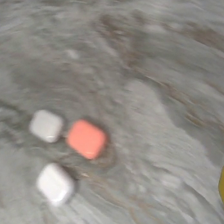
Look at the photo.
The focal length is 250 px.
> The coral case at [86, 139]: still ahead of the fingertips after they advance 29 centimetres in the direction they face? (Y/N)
N.
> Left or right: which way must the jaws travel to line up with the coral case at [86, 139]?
Left.
